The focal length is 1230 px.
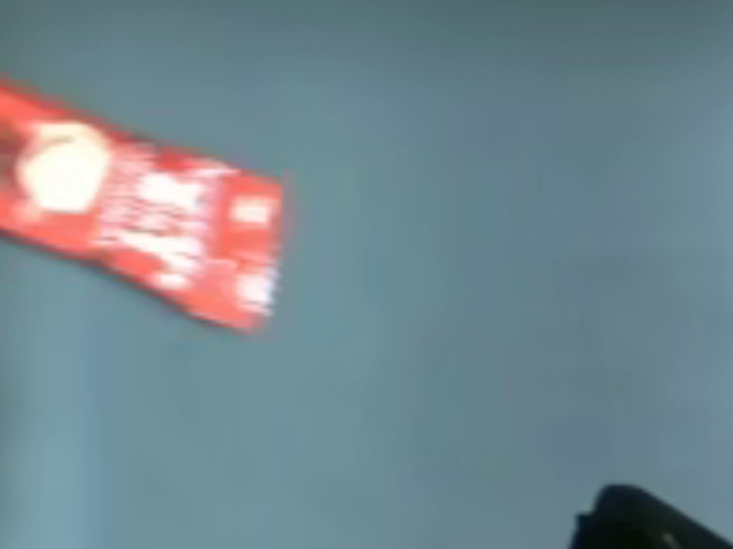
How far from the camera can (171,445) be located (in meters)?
0.282

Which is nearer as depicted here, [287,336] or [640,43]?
[287,336]

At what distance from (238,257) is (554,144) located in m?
0.087

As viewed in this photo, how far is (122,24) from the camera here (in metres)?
0.261

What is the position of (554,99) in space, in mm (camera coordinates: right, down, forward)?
(44, -43, 317)

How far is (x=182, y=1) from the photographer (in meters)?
0.267

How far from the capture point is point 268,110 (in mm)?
281

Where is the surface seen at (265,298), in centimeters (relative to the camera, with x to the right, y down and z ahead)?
(-2.4, 0.6, 28.8)

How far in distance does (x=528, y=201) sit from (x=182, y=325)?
0.093m

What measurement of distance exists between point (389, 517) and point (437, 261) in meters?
0.063

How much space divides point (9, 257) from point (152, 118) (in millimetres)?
44

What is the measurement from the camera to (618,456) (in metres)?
0.344

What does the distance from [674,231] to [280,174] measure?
11.1 cm

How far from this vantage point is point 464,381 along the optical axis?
0.318m

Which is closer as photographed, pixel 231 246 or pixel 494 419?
pixel 231 246

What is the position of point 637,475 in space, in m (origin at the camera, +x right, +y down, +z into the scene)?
(0.066, 0.050, 0.348)

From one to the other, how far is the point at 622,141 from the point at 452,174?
48 millimetres

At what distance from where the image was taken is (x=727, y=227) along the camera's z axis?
347 millimetres

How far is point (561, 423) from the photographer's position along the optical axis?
334 millimetres

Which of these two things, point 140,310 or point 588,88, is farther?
point 588,88

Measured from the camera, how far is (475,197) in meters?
0.311
